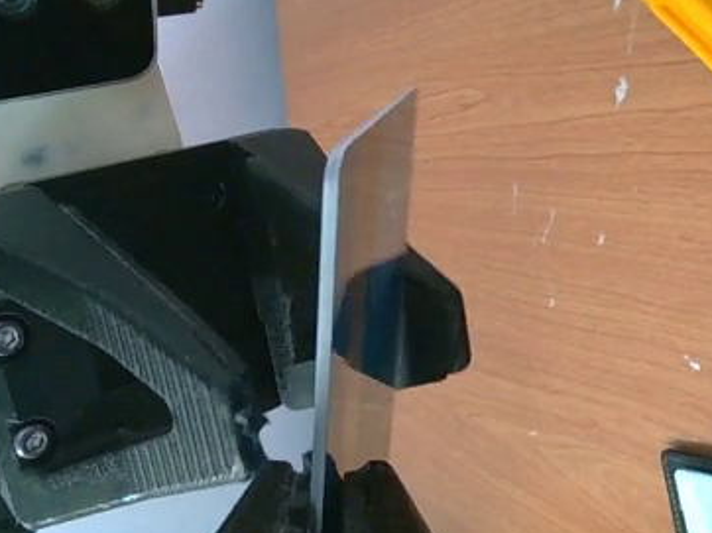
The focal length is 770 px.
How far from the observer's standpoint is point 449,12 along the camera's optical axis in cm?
44.9

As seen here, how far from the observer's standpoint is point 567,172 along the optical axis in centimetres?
38.3

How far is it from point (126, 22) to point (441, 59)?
325mm

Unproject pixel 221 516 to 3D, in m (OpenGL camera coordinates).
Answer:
(-0.145, -0.267, -0.832)

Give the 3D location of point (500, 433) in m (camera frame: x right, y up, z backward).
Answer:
(0.088, -0.102, -0.482)

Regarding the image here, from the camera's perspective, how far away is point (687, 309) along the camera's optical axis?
1.090 feet

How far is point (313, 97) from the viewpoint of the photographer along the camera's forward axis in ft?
2.146

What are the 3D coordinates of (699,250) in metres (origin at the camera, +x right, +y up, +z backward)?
(0.141, 0.007, -0.321)

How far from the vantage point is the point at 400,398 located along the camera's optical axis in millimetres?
604

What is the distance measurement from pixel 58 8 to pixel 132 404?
3.28 inches

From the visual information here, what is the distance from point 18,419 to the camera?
0.471 feet

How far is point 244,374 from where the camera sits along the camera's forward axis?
104 millimetres

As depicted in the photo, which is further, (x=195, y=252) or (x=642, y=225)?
(x=642, y=225)

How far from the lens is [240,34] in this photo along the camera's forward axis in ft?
2.501

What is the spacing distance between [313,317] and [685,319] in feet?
0.742

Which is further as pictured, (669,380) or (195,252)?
(669,380)

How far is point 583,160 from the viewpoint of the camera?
0.371 m

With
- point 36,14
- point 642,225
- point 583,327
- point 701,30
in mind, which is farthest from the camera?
point 583,327

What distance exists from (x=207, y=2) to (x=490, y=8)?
41.6 cm

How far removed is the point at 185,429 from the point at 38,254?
0.041m

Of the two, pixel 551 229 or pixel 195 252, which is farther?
pixel 551 229

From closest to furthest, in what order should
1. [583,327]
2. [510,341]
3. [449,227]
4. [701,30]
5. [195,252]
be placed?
[195,252]
[701,30]
[583,327]
[510,341]
[449,227]

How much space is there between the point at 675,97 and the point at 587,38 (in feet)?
0.188
